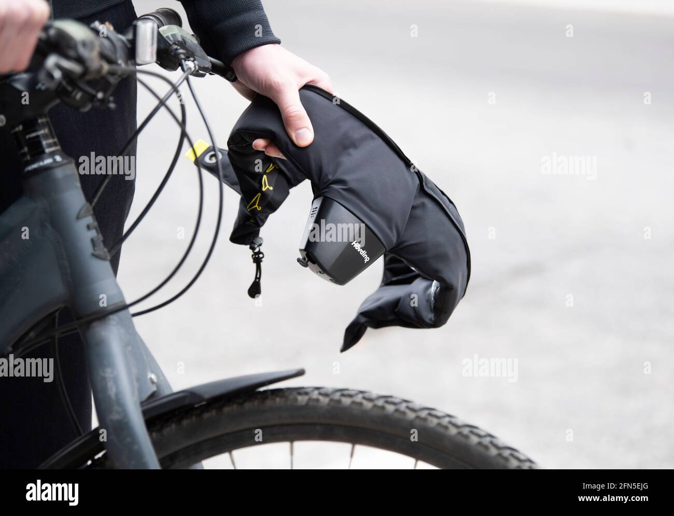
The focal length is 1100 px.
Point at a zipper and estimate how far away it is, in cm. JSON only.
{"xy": [399, 153], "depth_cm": 125.4}
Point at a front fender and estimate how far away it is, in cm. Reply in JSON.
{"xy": [164, 407], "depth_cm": 106.8}
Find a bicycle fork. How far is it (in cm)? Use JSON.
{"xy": [90, 296], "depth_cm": 104.4}
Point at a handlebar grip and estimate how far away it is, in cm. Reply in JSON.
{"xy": [164, 17], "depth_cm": 115.2}
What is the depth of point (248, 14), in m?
1.240
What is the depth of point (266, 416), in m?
1.084
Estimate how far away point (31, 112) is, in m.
1.027
